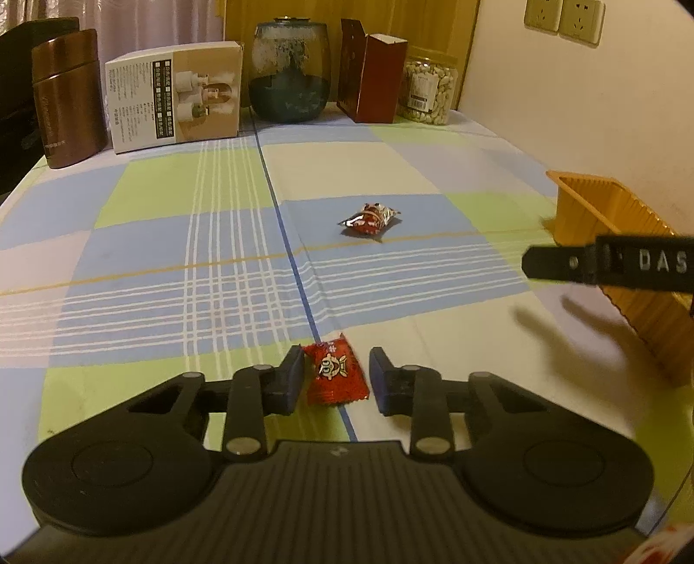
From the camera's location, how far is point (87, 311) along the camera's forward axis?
17.0 cm

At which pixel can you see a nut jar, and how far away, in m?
(427,93), 0.476 m

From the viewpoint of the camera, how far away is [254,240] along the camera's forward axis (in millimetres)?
243

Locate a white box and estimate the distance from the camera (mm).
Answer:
[174,96], 327 mm

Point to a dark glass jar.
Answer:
(289, 74)

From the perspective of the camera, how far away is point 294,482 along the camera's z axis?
5.0 cm

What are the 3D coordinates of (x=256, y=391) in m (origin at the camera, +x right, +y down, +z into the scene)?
(-0.023, 0.033, 0.085)

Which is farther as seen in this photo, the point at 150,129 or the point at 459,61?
the point at 459,61

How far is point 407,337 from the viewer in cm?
18.8

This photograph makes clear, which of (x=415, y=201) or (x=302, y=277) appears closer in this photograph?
(x=302, y=277)

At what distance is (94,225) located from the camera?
0.774 feet

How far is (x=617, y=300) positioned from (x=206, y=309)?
0.34 metres

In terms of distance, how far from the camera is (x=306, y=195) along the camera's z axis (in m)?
0.30

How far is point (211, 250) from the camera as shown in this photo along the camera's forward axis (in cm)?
22.9

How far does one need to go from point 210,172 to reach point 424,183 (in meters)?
0.23

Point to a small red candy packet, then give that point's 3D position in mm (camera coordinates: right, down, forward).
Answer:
[335,372], at (-1, 47, 153)

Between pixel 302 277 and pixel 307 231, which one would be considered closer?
pixel 302 277

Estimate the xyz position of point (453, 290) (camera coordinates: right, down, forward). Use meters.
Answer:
(0.081, 0.011, 0.219)

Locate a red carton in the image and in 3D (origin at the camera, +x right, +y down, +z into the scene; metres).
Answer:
(373,78), at (0.053, -0.293, 0.421)

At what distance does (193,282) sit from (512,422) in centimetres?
20.0

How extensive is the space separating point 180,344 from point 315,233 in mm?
134

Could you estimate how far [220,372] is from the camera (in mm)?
159

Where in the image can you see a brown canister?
(65,100)
